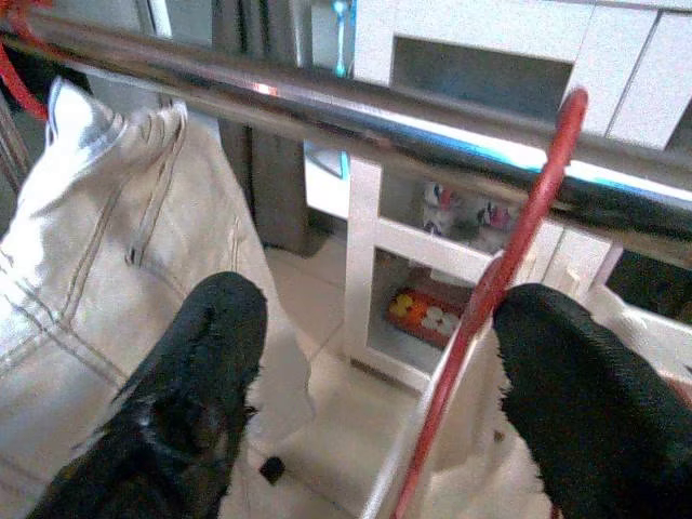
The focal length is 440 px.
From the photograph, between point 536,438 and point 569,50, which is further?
point 569,50

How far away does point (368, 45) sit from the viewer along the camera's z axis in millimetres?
613

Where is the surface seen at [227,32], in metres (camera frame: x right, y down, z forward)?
(-0.259, -0.502, 0.980)

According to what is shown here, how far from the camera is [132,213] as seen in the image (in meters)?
0.258

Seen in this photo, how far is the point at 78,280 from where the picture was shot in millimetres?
224

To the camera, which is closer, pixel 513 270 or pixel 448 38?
pixel 513 270

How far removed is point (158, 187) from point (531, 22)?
452 mm

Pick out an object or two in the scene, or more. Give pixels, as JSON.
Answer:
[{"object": "rail", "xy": [323, 109]}]

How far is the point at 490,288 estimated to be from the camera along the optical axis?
9.8 centimetres

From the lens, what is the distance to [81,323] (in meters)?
0.223

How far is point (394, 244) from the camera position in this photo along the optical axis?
79.6cm

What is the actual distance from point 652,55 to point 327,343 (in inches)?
34.79

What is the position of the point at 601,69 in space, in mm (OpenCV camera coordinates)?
(288, -207, 483)

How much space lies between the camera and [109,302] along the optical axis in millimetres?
238

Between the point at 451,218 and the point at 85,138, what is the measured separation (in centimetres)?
63.2

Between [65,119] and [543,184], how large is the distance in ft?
0.730

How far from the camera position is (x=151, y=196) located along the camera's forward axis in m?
0.270

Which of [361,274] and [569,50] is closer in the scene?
[569,50]
